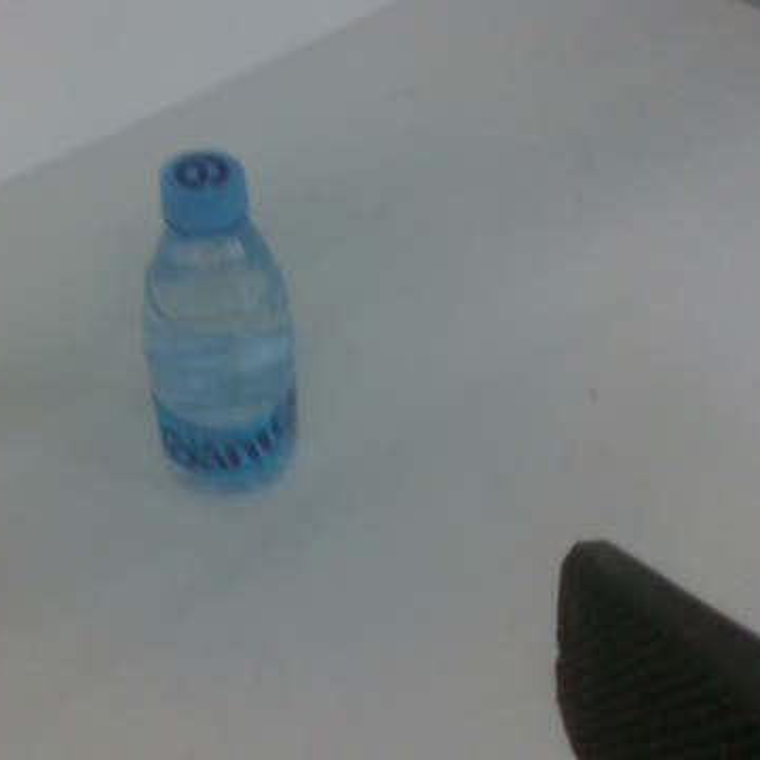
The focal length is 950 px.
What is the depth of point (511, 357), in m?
0.488
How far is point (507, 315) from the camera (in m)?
0.508
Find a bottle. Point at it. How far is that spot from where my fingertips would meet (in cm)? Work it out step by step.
Where the fingertips would meet: pixel (275, 628), depth ≈ 11.9 cm
Bottle: pixel (218, 317), depth ≈ 33.6 cm
Ahead = object depth - fingertip depth = 33.6 - 11.9 = 21.7 cm
Right of the fingertips ≈ -1.3 cm
Down from the fingertips ≈ -5.3 cm
Straight-line distance = sqrt(ahead^2 + right^2 + down^2) = sqrt(21.7^2 + (-1.3)^2 + (-5.3)^2) = 22.4 cm
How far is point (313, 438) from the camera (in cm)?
46.2
